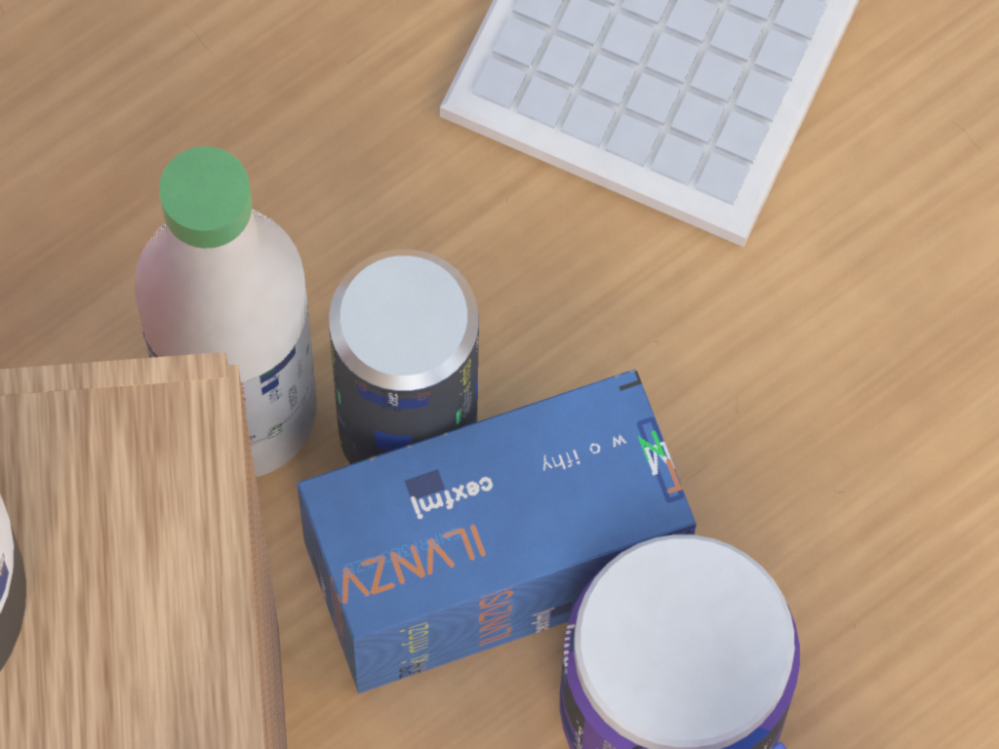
Q: how far away is the jar near <679, 651> from the camera in this shot
Measure in feet.
A: 5 ft
Q: The box near <487, 527> vs the spot at <211, 546>, which is nearer the lens?
A: the spot at <211, 546>
Q: The spot at <263, 489> vs the spot at <65, 441>: is the first one nearer the camera?
A: no
Q: What's the depth of the spot at <26, 111> in this frame? Measure in feet.
A: 5 ft
